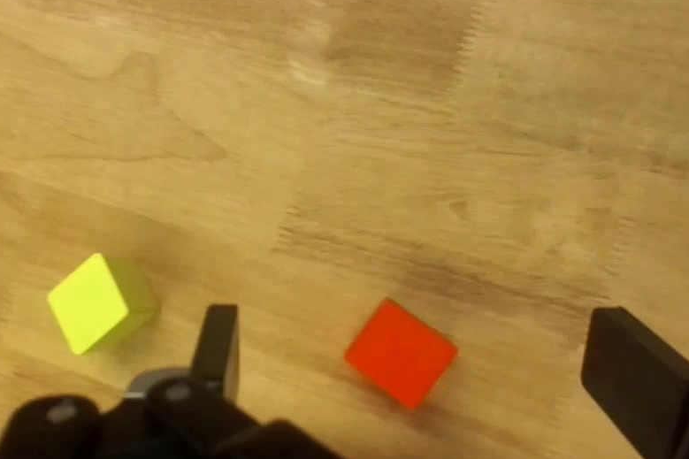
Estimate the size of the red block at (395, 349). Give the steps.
Physical size ≈ 3.2 cm
Edge pixels: (364, 326), (435, 379)
Size in pixels = √((435 - 364)² + (379 - 326)²) = 89 px
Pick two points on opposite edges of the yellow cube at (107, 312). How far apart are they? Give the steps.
Physical size ≈ 3.5 cm
Edge pixels: (78, 268), (124, 337)
Size in pixels = √((124 - 78)² + (337 - 268)²) = 83 px
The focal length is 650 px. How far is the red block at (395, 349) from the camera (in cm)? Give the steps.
Distance from the camera = focal length · physical size / size in pixels = 650 · 3.2 / 89 = 23.4 cm
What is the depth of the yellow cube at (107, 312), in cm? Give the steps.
Distance from the camera = focal length · physical size / size in pixels = 650 · 3.5 / 83 = 27.4 cm
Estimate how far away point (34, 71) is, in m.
0.303
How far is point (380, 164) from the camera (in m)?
0.274
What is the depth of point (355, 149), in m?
0.276
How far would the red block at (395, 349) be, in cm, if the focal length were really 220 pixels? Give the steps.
Distance from the camera = focal length · physical size / size in pixels = 220 · 3.2 / 89 = 7.9 cm
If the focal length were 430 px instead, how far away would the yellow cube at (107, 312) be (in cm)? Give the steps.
Distance from the camera = focal length · physical size / size in pixels = 430 · 3.5 / 83 = 18.1 cm
